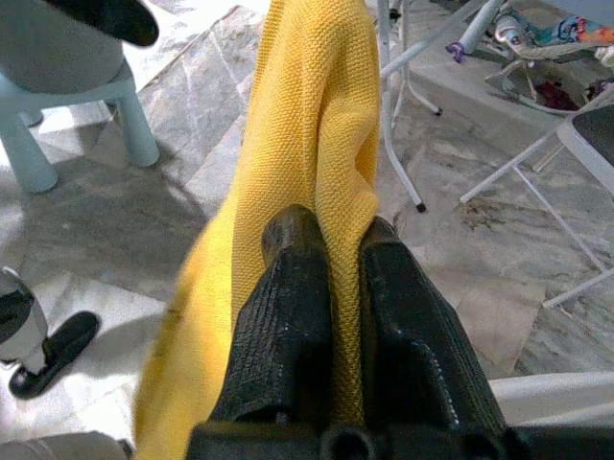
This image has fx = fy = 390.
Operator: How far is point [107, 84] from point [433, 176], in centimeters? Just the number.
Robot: 96.9
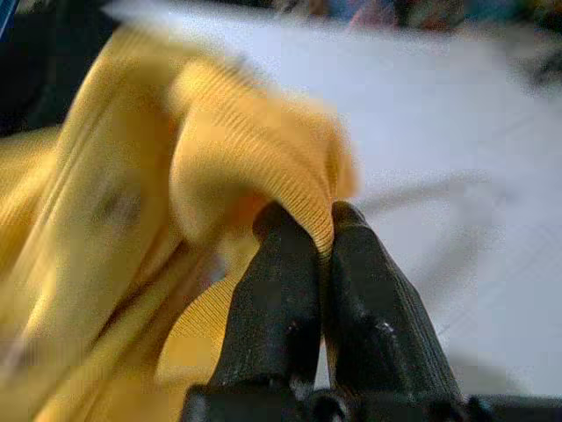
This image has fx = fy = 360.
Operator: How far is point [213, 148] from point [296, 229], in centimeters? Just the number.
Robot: 2.4
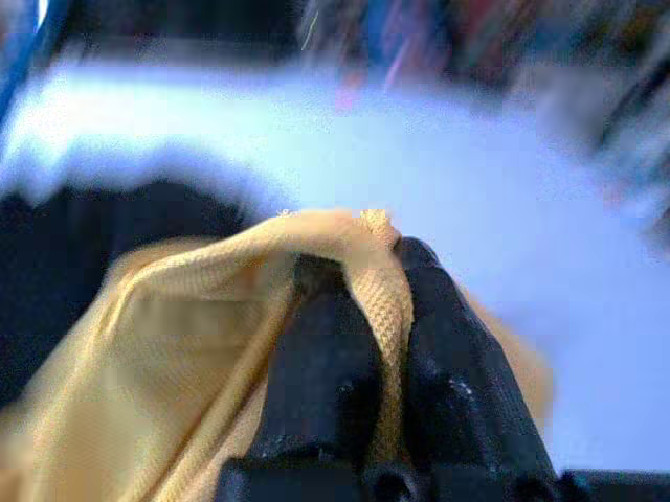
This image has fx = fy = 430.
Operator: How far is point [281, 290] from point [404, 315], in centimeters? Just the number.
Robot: 3.0
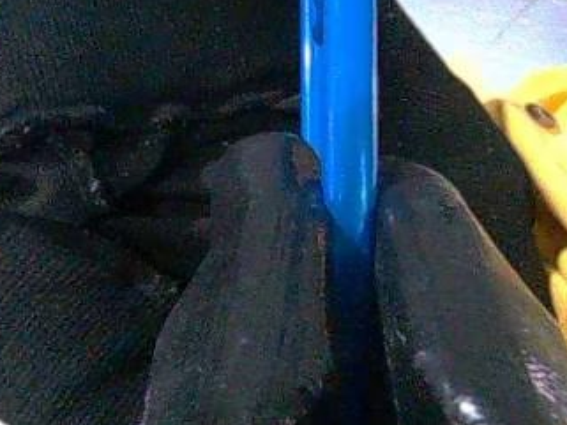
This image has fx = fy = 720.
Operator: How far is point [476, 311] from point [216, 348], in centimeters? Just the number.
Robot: 2.3
